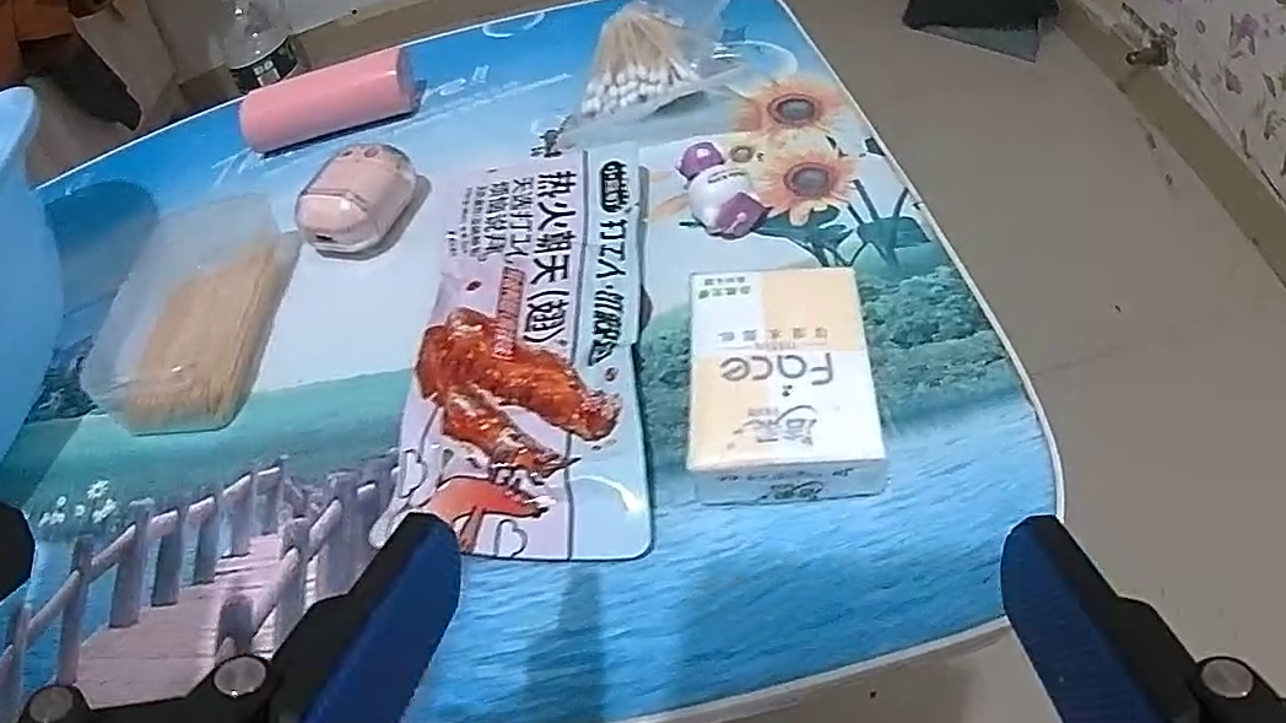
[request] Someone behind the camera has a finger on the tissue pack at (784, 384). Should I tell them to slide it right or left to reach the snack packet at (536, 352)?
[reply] left
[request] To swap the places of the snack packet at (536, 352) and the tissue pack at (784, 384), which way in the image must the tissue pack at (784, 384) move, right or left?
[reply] left
